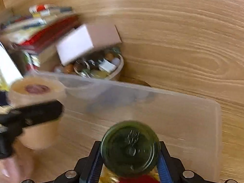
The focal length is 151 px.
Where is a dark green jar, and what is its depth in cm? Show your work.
Position in the image: (131, 148)
Edge pixels: (100, 150), (159, 148)
Span in pixels = sqrt((159 - 100)^2 + (150 - 148)^2) = 59 px
Actual span ≈ 4.1 cm
Distance from the camera = focal length * actual span / span in pixels = 151 * 4.1 / 59 = 10.5 cm
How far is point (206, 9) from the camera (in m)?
0.14
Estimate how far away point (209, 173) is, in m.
0.15
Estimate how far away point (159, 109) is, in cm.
16.0
